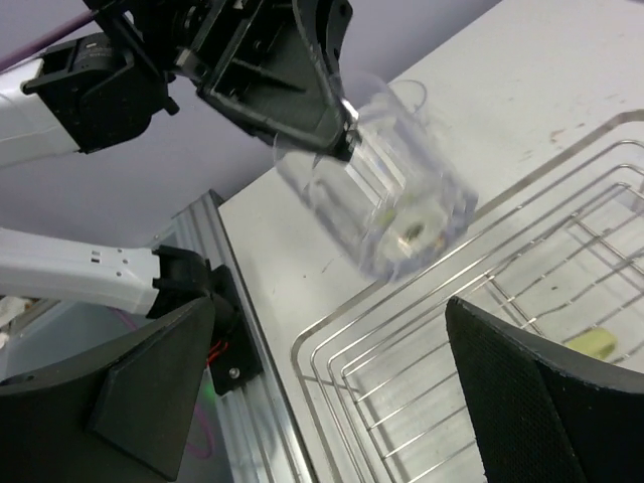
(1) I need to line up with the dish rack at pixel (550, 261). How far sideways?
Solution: 24.3 cm to the right
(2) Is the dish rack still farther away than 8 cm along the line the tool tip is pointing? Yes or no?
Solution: yes
